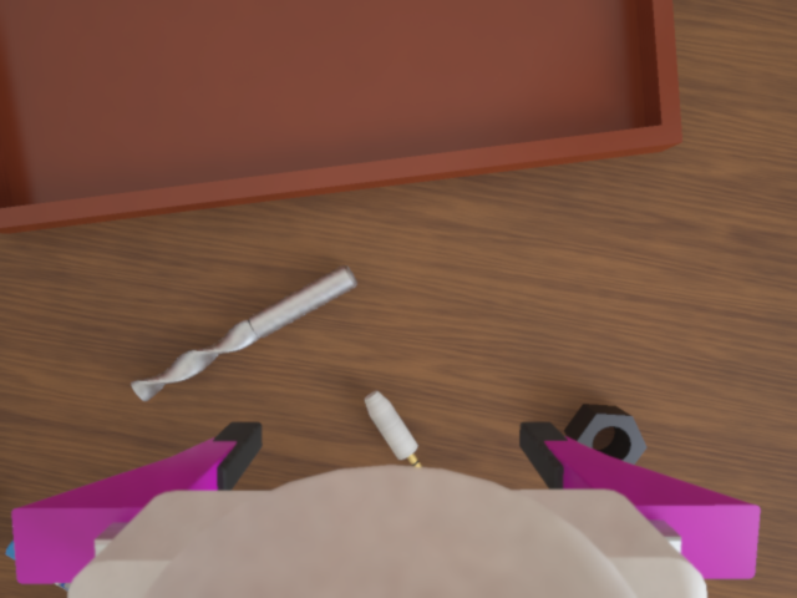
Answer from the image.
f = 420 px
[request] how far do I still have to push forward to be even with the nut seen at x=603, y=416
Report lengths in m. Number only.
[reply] 0.04
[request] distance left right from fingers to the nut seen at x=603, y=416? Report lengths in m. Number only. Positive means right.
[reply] +0.09
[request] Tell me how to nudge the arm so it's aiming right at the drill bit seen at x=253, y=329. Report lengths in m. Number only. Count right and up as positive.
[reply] -0.06, +0.03
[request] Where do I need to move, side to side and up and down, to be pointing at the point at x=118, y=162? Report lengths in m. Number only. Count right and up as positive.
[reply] -0.11, +0.10
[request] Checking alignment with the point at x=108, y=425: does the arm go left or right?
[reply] left
